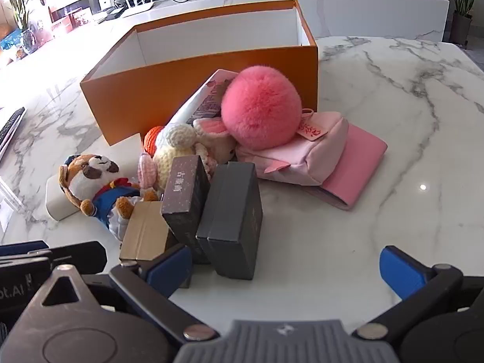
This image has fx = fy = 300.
Does moving the orange box at <183, 41> to where the pink pom-pom at <262, 108> is mean moving it farther from the camera or closer to the camera?
Answer: closer
As seen in the frame, should the black box at <229, 229> be carried up or down to reach the pink pouch at <303, 162>?
Answer: up
Compared with the black box at <229, 229>, is the pink pouch at <303, 162> further right or left in the photo?
Answer: right
